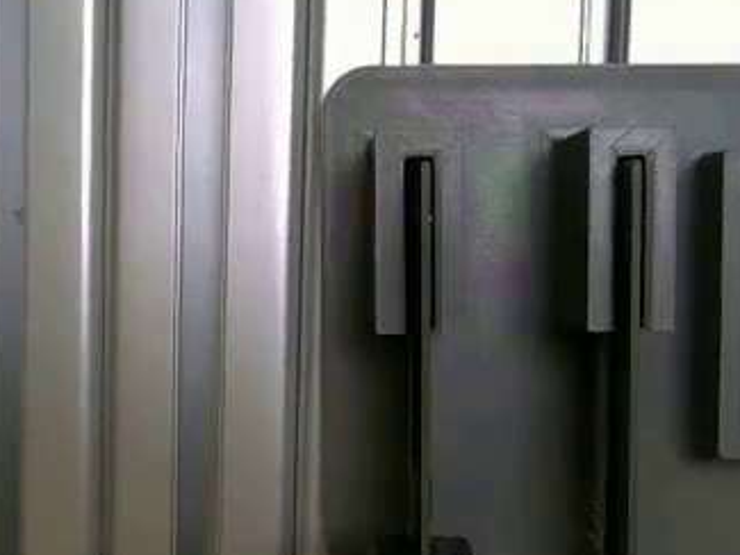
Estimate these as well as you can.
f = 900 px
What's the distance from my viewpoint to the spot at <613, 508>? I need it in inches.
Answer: 6.4 inches.
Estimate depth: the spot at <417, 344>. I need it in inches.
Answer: 6.1 inches.
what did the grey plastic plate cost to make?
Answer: Can't tell its cost from a photo.
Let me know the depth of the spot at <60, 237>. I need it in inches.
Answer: 7.0 inches.
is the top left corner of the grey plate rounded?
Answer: Yes, it's rounded
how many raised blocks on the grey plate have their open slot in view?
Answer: Two
